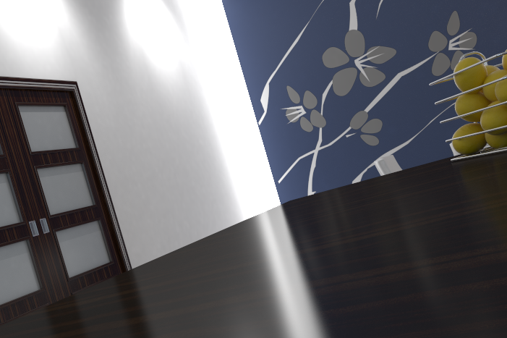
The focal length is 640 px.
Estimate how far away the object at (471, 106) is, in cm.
106.4
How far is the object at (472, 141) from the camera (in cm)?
108.9
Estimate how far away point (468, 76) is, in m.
1.017
